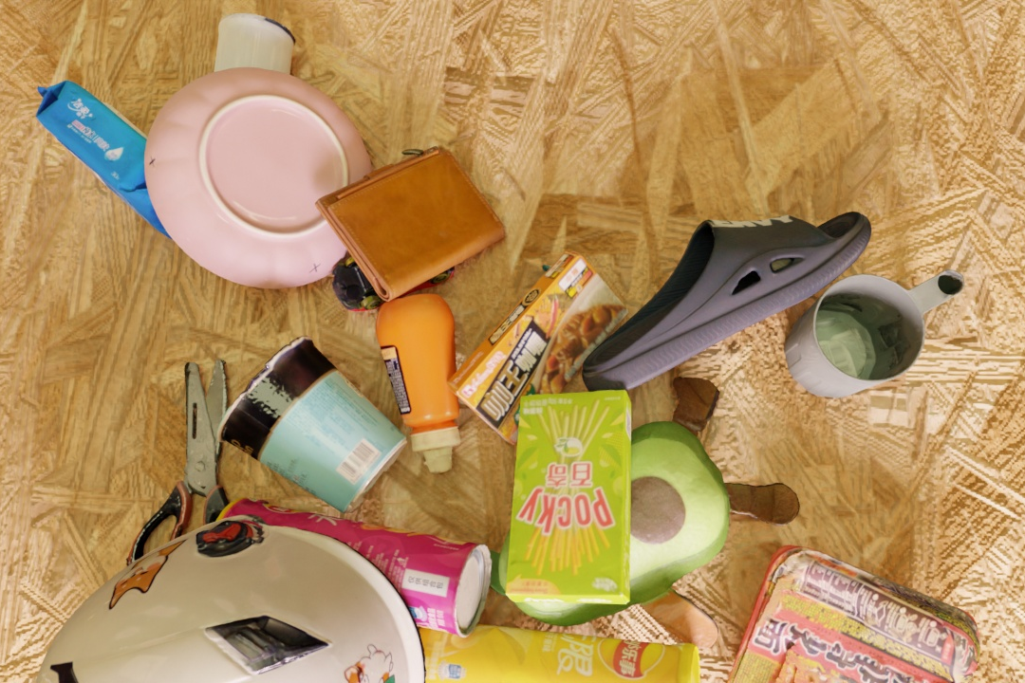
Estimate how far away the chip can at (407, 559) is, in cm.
67.5
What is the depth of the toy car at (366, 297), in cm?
76.1
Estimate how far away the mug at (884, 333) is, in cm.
69.9
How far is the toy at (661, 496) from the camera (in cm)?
68.6
